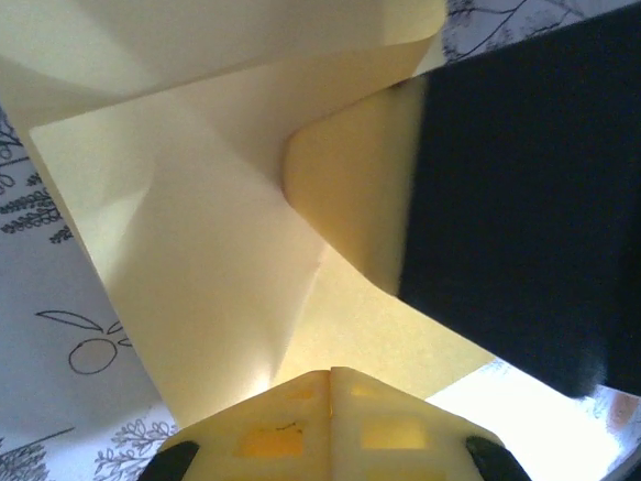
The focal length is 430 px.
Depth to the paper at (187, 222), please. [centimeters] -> approx. 9.0 cm
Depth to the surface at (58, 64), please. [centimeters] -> approx. 7.2 cm
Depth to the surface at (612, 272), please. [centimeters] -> approx. 5.7 cm
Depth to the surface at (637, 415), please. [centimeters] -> approx. 27.1 cm
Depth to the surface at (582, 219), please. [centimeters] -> approx. 5.8 cm
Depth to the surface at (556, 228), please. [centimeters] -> approx. 5.9 cm
